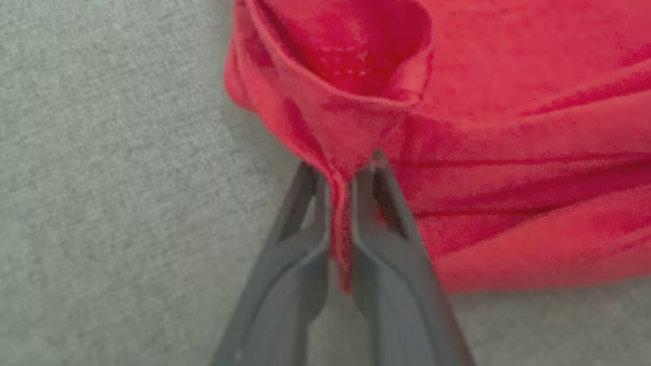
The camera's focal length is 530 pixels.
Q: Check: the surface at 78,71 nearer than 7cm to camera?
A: Nope
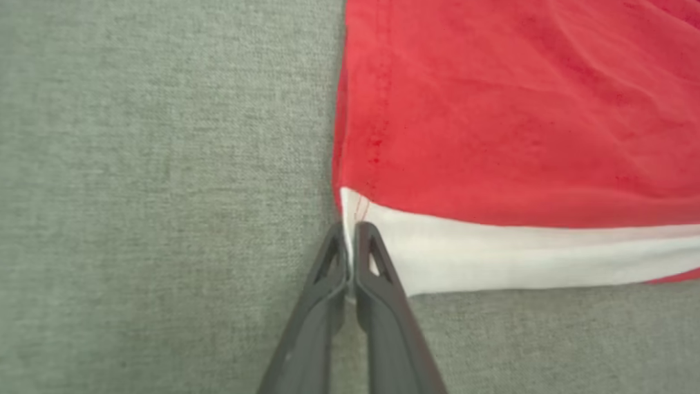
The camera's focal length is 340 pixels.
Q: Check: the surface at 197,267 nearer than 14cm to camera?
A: Yep
